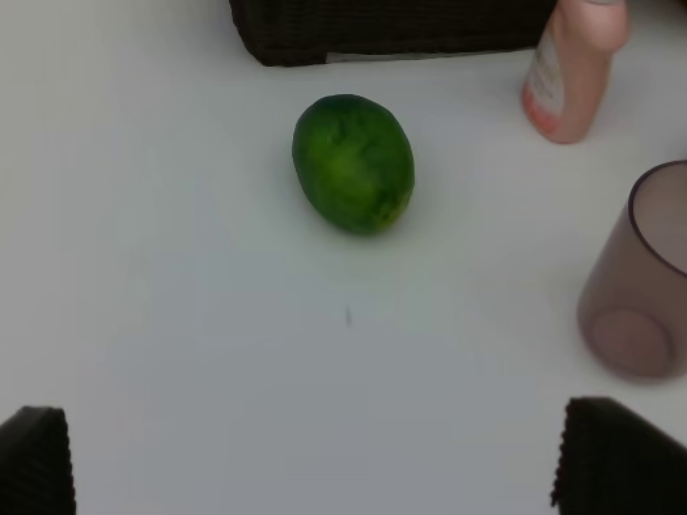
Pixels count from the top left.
> Imagine looking back at the camera from the far side of the scene. Would the green fruit near 353,166 be on your right or left compared to the cup near 652,284?
right
> From the camera's perspective, if the gripper moves sideways to knock the cup near 652,284 aside, is the gripper side farthest from the cup near 652,284 its right or left?
left
> If someone said the pink bottle near 573,54 is to the right of the green fruit near 353,166 in this photo, would they be right?
yes
